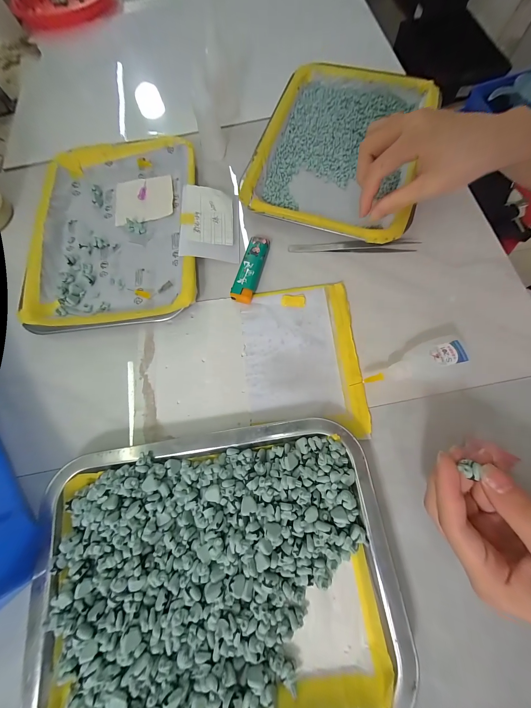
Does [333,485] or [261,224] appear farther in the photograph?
[261,224]

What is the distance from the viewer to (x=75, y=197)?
0.317 m

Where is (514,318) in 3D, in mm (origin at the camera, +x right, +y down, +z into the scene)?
(245, -35, 242)

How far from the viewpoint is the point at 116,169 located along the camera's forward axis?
0.323 metres

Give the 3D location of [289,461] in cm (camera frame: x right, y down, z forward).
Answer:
(1.8, 8.2, 18.9)

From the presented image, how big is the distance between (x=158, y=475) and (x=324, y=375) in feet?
0.542

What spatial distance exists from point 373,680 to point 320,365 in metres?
0.220

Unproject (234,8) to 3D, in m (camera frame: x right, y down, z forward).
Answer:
(-0.061, -0.682, 0.485)

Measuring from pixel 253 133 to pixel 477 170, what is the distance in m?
0.279

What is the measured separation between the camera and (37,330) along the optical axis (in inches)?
9.87

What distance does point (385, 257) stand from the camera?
26.7 centimetres

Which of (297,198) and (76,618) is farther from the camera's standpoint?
(297,198)

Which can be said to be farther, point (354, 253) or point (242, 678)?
point (354, 253)

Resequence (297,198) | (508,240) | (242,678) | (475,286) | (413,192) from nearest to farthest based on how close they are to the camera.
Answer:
(242,678)
(413,192)
(475,286)
(297,198)
(508,240)

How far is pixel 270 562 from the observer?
0.574 feet

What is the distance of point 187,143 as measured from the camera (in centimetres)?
30.7

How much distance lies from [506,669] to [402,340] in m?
0.253

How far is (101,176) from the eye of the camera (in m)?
0.322

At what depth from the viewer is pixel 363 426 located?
21.8cm

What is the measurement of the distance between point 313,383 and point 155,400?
152mm

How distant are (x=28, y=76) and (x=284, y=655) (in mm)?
851

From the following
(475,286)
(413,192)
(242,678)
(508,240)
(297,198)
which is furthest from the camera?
(508,240)

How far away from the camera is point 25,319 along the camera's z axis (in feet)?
0.834
